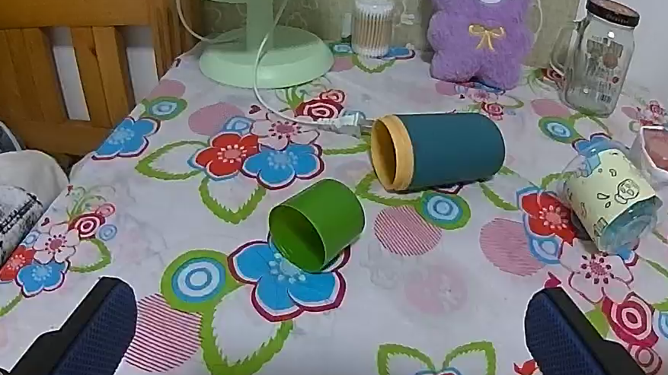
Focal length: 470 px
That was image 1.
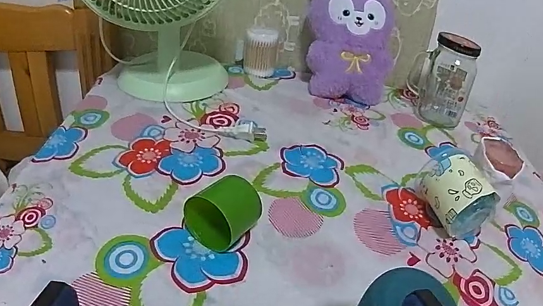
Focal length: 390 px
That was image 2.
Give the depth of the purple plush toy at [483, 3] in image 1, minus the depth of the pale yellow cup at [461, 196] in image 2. 7.9 inches
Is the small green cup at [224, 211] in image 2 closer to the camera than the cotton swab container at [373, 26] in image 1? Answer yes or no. yes
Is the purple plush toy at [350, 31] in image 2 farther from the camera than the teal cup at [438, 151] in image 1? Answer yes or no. yes
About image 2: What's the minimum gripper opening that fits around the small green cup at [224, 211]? around 2.7 inches
